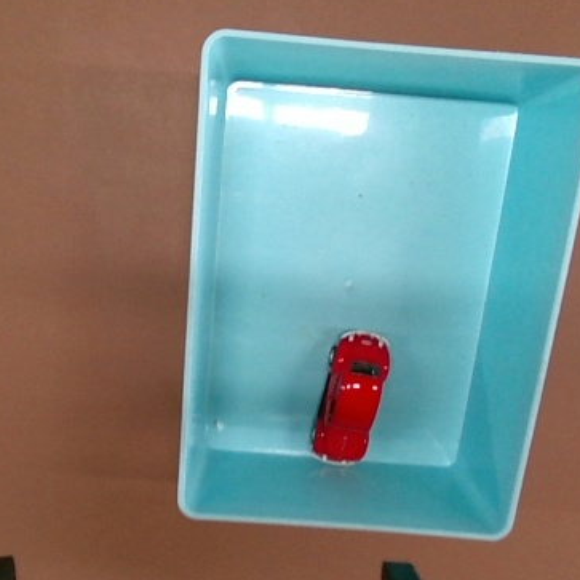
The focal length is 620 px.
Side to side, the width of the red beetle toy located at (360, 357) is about 43 mm.
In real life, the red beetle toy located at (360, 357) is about 105 mm long.
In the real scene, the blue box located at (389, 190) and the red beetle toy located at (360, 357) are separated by 131 mm, point to point.
